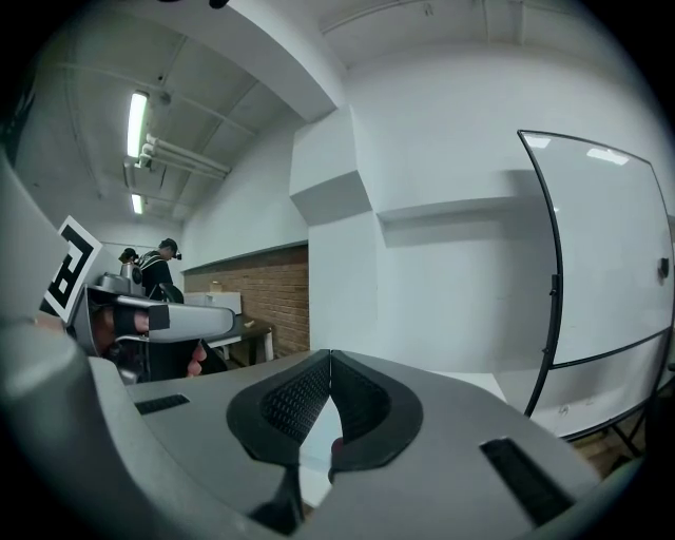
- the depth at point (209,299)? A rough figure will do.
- Point (209,299) sits about 153 centimetres away.
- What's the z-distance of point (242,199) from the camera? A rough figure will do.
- 158 centimetres.
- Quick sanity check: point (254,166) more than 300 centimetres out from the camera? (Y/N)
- N
